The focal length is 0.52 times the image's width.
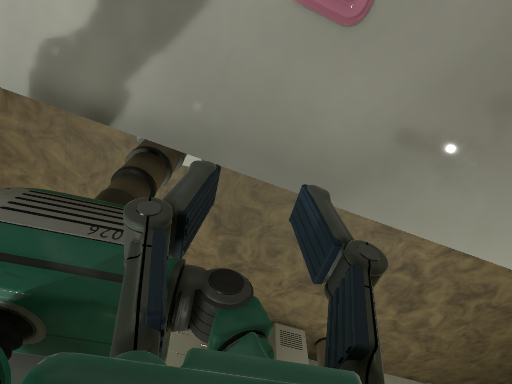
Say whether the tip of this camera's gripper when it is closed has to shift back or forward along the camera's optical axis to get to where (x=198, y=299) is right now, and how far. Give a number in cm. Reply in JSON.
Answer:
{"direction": "forward", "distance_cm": 32.9}

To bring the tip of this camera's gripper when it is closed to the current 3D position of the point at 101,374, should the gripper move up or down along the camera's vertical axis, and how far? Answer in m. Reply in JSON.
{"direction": "down", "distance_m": 0.018}

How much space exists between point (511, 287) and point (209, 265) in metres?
2.41

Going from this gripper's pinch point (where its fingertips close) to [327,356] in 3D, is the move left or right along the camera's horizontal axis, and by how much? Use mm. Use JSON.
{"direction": "right", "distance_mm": 21}

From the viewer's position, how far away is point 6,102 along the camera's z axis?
1523 millimetres

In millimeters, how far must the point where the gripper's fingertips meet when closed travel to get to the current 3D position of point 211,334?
343

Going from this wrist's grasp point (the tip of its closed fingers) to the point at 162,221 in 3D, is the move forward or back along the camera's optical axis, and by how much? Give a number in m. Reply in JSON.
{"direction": "back", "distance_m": 0.042}

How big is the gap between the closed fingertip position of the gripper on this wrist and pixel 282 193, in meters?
1.67

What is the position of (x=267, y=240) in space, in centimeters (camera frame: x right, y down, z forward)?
(8.4, 35.3, 200.0)

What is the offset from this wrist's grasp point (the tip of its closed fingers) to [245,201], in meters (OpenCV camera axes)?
(-0.070, 0.057, 1.700)

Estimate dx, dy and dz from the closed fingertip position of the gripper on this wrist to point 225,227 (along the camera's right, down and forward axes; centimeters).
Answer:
(-21.6, 24.5, 181.9)

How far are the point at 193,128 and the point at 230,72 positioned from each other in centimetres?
12.2

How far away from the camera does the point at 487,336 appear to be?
2.54 m

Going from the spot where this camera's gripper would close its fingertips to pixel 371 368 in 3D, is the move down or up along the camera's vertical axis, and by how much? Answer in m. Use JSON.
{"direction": "down", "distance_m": 0.037}

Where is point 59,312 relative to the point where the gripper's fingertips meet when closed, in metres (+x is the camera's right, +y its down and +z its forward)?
(-0.260, 0.153, 0.236)

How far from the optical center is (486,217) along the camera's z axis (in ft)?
1.97

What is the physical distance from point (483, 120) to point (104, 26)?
659 mm

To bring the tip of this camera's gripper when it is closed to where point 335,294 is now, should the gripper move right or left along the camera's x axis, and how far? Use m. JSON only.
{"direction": "right", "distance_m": 0.027}

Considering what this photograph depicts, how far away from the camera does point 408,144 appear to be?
20.38 inches

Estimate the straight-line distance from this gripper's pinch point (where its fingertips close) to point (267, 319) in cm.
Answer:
37.1
